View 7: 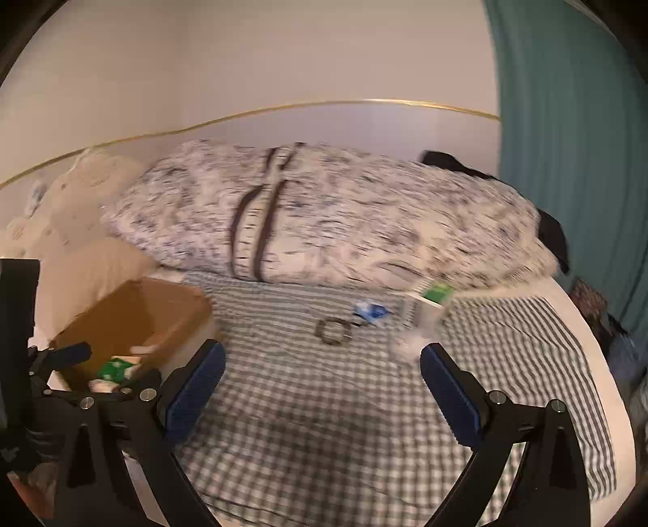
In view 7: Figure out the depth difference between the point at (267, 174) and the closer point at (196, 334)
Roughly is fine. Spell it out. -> Fifty-two centimetres.
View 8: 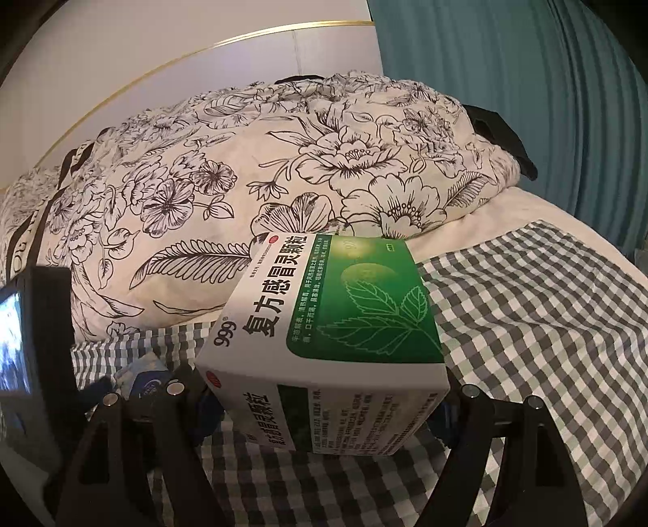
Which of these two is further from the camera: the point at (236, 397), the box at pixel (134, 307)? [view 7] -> The box at pixel (134, 307).
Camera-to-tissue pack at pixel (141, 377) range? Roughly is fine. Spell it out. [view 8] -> Sixteen centimetres.
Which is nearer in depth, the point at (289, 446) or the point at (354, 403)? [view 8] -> The point at (354, 403).
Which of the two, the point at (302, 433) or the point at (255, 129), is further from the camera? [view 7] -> The point at (255, 129).
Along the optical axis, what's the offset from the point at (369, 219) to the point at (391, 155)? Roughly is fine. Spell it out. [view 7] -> Fifty-four centimetres.
